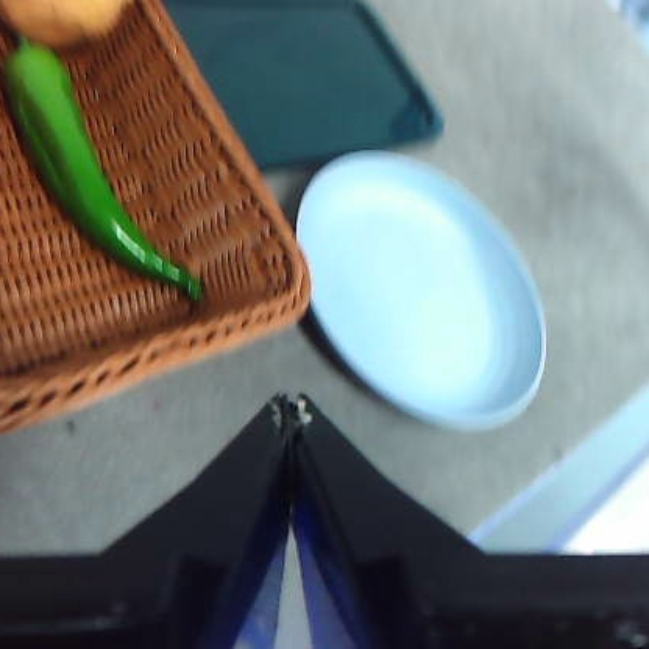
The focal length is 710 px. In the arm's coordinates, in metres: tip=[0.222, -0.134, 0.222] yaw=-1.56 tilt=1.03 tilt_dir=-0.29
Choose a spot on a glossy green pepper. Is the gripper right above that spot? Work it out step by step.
Glossy green pepper: pixel (80, 166)
Where the gripper would land: (63, 609)
Offset right in the image ≈ -0.035 m (measured in the arm's xy plane; from this camera angle, the point appears right of the landing spot)
Offset up in the image ≈ 0.193 m
Image right, in the arm's axes = (cos(yaw), sin(yaw)) = (cos(-1.56), sin(-1.56)) = (0.011, -1.000)
Image up, in the arm's axes = (-sin(yaw), cos(yaw)) = (1.000, 0.011)
Move = offset right × image right + offset up × image up = -0.035 × (0.011, -1.000) + 0.193 × (1.000, 0.011) = (0.193, 0.037) m
Target = tip + move = (0.222, -0.134) + (0.193, 0.037) = (0.415, -0.097) m
Distance to move = √(0.193² + 0.037²) = 0.197 m
Lined up (within 0.02 m)? 0.197 ≥ 0.02, so no
